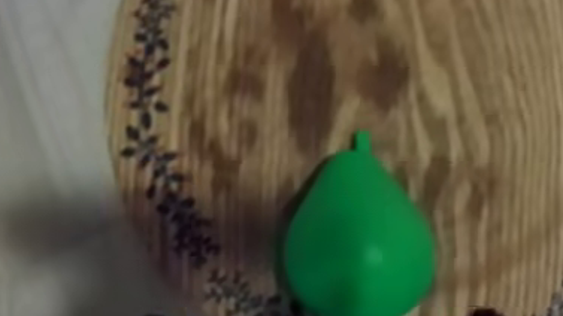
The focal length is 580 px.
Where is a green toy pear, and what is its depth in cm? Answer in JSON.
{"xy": [360, 239], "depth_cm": 24.6}
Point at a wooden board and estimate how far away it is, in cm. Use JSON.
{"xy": [415, 9], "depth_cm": 31.0}
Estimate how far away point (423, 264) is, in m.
0.254
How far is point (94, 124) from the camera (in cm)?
30.9
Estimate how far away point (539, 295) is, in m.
0.285
